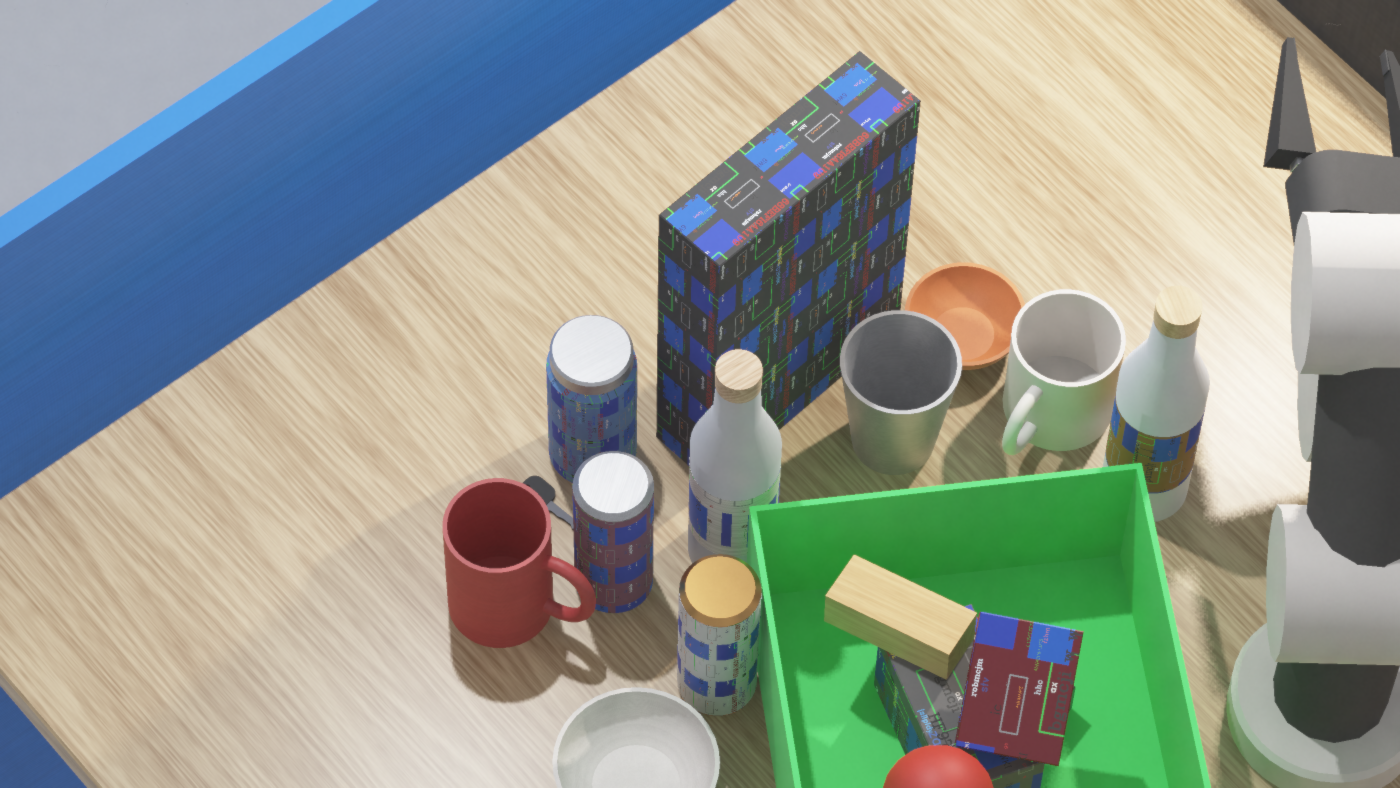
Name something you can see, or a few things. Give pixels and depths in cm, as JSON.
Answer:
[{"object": "bottle", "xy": [731, 460], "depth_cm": 292.8}, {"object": "box", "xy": [1018, 688], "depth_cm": 288.2}]

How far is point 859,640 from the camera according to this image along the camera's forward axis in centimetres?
303.4

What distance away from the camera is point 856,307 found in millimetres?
3079

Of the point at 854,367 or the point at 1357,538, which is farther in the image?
the point at 854,367

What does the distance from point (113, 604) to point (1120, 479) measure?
67.9cm

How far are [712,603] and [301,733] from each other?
30.3 centimetres

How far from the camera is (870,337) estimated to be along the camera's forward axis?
306.2 cm

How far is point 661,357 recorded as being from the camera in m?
3.020

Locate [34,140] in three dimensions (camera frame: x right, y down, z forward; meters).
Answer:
(-0.631, -0.240, 4.291)

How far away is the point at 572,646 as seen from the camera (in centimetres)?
303.2

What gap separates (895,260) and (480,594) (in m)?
0.370

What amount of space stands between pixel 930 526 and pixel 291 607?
0.433 m

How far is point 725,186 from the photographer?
2.888 meters

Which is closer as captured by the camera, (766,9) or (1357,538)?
(1357,538)

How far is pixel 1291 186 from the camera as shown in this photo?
296.9 cm

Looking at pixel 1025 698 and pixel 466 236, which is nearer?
pixel 1025 698

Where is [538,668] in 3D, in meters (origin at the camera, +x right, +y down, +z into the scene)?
(-0.108, 0.183, 3.024)

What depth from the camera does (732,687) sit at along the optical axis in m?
2.971
